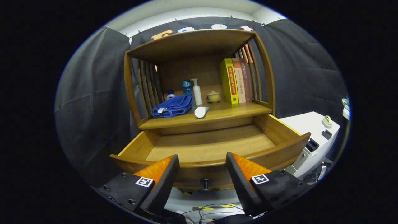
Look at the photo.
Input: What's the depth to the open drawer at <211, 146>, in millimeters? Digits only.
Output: 391
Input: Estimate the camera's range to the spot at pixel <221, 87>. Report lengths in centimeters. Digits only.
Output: 65.2
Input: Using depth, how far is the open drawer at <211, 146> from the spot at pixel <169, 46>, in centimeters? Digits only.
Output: 52.9
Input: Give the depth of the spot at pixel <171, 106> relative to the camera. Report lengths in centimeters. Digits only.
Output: 44.7
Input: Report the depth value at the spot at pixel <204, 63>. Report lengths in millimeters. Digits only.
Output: 595
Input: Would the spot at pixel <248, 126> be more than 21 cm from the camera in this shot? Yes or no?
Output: Yes.
